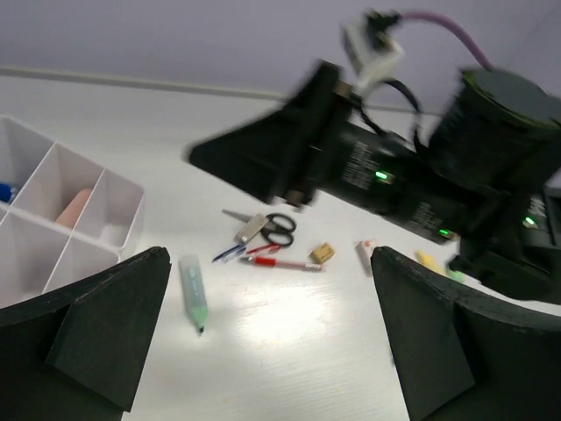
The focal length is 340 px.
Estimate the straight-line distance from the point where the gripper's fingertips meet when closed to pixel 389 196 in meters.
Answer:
0.122

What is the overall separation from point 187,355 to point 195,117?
0.404 meters

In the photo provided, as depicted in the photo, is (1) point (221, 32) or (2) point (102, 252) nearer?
(2) point (102, 252)

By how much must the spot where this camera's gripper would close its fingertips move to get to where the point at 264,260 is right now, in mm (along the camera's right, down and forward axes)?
(-21, 46, 335)

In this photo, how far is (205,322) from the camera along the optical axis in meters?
0.419

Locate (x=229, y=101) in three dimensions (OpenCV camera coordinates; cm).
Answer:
(-10.4, -22.2, 66.5)

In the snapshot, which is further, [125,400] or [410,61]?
[410,61]

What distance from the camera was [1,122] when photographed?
0.342 metres

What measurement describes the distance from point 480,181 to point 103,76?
65.0 cm

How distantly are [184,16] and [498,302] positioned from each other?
0.648 meters

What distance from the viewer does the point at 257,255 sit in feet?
1.614

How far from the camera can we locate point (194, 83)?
685 millimetres

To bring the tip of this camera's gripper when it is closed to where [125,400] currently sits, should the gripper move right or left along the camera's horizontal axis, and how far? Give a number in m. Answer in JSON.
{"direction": "left", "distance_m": 0.045}

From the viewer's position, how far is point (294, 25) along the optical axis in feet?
2.098

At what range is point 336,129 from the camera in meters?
0.225

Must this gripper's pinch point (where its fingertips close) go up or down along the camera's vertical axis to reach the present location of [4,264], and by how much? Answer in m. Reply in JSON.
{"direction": "down", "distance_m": 0.028}

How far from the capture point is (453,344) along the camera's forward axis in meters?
0.080

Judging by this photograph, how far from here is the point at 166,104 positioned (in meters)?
0.604

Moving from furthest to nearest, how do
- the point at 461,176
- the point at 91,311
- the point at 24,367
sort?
the point at 461,176, the point at 91,311, the point at 24,367

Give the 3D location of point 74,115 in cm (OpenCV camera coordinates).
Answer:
(-32.6, -15.7, 53.1)

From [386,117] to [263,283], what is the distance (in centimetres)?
54.4

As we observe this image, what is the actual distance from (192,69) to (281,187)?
0.534m

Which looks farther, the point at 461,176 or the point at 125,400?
the point at 461,176

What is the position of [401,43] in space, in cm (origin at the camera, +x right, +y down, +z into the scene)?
(25.6, -37.1, 73.3)

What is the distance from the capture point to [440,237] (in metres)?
0.239

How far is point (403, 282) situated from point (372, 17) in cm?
20.5

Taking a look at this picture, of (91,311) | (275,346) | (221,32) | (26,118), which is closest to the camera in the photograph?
(91,311)
